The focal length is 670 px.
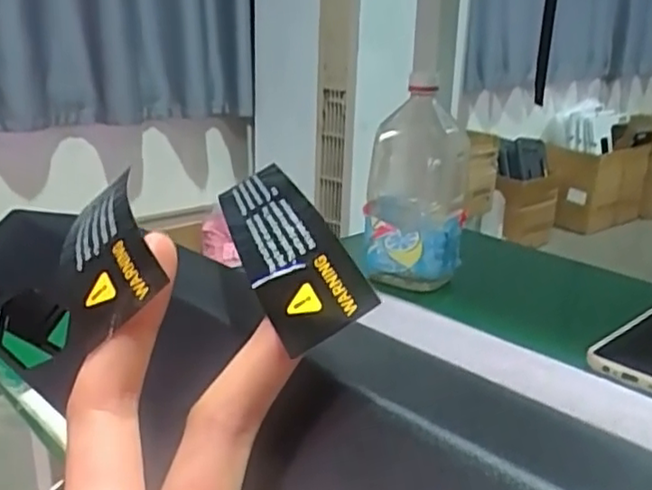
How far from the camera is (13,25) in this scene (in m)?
1.589

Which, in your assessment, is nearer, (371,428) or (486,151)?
(371,428)

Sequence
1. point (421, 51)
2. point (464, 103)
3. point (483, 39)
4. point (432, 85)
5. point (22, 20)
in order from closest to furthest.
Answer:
point (432, 85) < point (421, 51) < point (22, 20) < point (483, 39) < point (464, 103)

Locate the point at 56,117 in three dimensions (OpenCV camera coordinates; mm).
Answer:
(-704, -332, 1740)

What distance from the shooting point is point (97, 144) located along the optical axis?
182.1 centimetres

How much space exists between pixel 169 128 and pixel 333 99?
513 mm

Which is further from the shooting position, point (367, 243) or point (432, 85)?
point (367, 243)

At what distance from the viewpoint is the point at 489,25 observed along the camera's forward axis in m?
2.468

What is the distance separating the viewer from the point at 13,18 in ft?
5.161

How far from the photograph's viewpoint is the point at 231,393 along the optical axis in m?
0.157

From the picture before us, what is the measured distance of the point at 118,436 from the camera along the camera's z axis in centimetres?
14.5

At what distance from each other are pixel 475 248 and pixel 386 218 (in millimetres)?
287

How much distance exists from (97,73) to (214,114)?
15.63 inches

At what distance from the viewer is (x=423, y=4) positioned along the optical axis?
2.558 ft

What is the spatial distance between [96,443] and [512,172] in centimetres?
286.6

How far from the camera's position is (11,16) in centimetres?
157.5

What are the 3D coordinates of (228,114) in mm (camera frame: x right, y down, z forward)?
(-303, -407, 2077)

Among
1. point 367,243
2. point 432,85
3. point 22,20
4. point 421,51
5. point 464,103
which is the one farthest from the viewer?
point 464,103

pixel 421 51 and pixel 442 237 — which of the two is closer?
pixel 442 237

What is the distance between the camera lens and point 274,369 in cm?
15.7

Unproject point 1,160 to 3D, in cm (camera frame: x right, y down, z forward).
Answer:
(-78.3, -20.4, 160.6)

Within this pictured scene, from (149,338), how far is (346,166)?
1.876 metres
